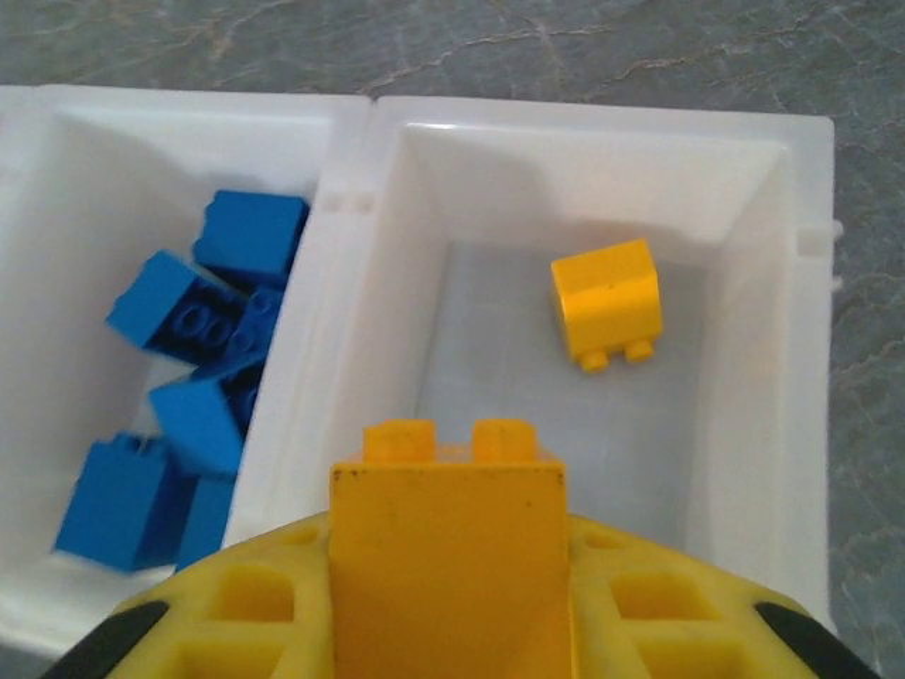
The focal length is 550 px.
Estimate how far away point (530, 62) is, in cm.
25.0
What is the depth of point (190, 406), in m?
0.18
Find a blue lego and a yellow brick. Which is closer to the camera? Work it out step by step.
Blue lego: at (246, 244), depth ≈ 20.5 cm
Yellow brick: at (604, 289), depth ≈ 17.9 cm
Compare the depths: 17.9 < 20.5
Closer to the camera: yellow brick
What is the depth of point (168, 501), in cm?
18.9
